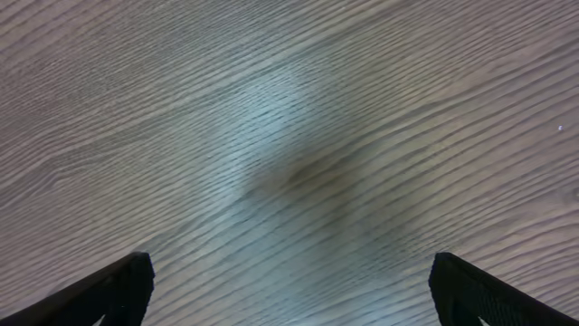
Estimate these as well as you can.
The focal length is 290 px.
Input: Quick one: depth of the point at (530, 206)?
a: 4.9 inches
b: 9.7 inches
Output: b
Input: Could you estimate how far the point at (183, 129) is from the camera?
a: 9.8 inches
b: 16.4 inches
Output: a
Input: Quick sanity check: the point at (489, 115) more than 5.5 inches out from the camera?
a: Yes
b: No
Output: a
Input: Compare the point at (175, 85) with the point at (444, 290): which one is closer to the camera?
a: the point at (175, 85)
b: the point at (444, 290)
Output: b
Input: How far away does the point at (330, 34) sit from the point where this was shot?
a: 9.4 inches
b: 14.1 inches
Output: a
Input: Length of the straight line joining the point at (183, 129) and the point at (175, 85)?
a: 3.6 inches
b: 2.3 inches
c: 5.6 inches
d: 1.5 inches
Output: d
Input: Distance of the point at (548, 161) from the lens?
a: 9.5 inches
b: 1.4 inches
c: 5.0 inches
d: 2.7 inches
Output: a
